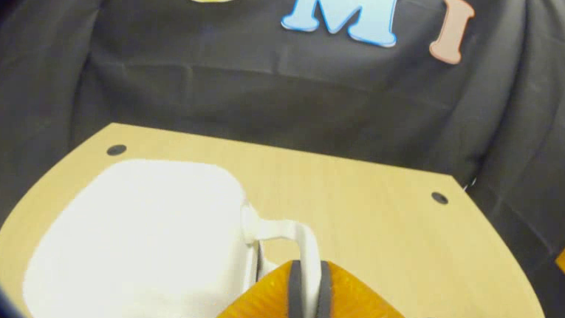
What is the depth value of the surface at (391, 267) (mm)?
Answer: Around 374 mm.
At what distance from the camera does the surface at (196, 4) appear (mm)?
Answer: Approximately 697 mm.
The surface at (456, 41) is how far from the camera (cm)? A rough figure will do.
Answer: That's 65 cm.
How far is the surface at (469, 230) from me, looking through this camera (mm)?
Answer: About 485 mm from the camera.
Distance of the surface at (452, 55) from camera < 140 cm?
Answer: yes
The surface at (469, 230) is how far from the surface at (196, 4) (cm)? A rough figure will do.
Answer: 129 cm or so.
